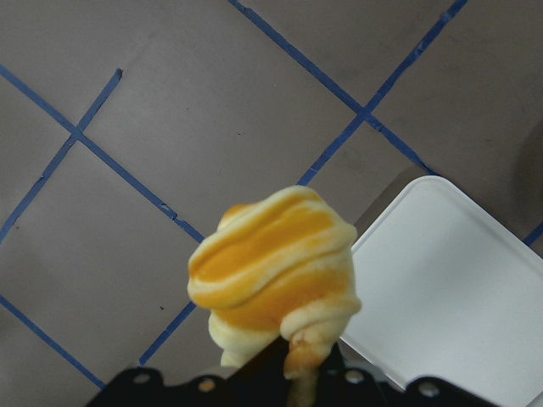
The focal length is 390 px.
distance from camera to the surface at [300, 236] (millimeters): 137
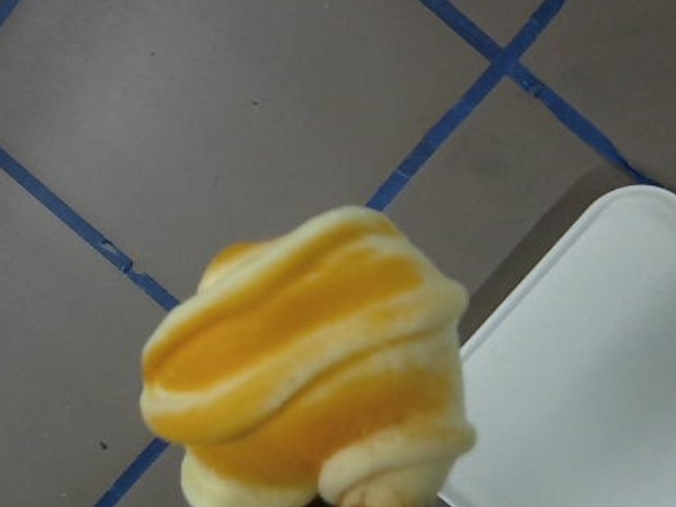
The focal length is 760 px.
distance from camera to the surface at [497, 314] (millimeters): 451
